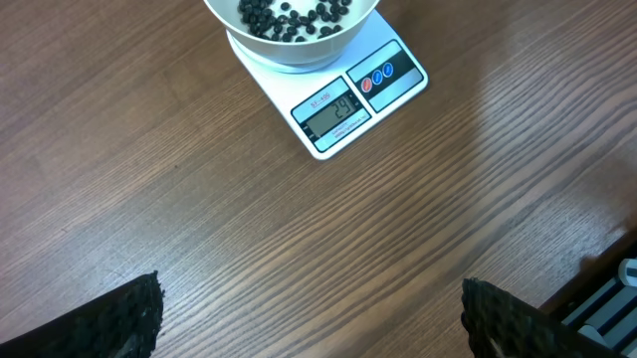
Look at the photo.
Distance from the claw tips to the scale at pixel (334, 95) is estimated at twenty-seven centimetres.
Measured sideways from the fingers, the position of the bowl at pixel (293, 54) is two centimetres to the left.
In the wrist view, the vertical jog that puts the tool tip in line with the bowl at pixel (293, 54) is five centimetres up.
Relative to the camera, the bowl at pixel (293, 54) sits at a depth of twenty-seven centimetres.
